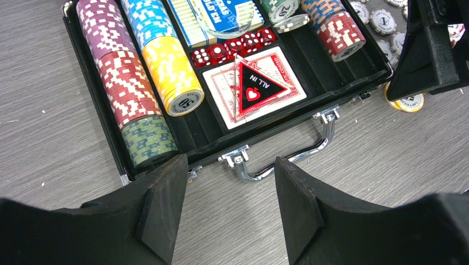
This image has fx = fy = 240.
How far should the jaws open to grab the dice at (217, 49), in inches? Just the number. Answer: 0.7
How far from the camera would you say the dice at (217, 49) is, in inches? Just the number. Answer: 9.8
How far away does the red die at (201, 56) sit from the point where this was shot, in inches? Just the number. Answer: 9.6
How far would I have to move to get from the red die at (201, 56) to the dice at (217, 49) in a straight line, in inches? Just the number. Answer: 0.8
